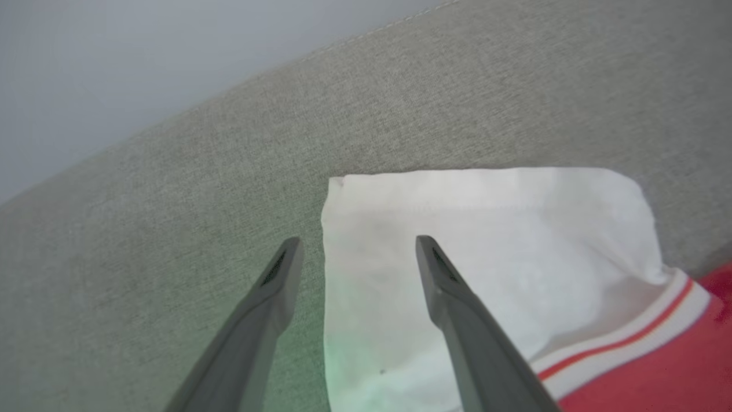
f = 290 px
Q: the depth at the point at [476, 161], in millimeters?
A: ~146 mm.
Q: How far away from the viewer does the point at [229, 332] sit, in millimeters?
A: ~66 mm.
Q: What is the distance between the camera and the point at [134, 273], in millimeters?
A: ~148 mm.
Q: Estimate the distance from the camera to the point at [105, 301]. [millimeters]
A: ~146 mm.
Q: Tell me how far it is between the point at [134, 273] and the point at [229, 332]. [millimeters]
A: ~123 mm.
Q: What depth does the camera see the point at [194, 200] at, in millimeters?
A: ~154 mm.
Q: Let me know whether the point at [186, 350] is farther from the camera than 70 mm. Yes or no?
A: Yes.
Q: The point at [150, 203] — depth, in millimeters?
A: ~156 mm.
